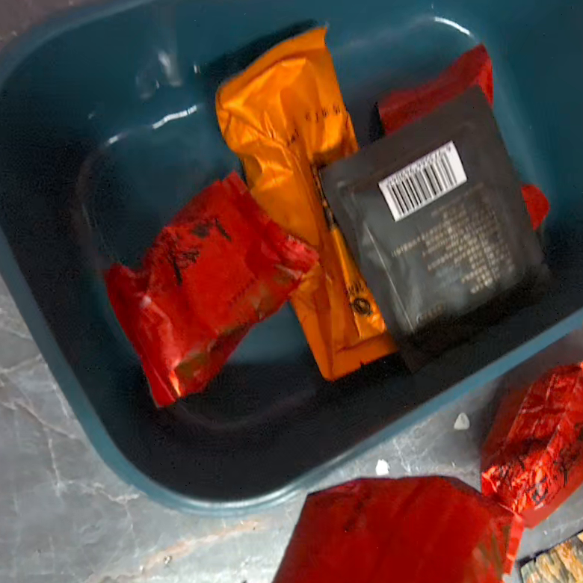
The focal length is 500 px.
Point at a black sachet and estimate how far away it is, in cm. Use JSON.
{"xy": [432, 237], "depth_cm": 21.3}
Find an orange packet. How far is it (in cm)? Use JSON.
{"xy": [289, 118], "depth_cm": 21.1}
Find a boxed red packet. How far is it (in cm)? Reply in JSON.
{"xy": [206, 288], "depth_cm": 19.0}
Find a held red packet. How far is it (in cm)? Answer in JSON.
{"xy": [389, 539], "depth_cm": 8.4}
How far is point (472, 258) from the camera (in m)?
0.22
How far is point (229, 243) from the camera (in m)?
0.20
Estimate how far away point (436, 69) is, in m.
0.25
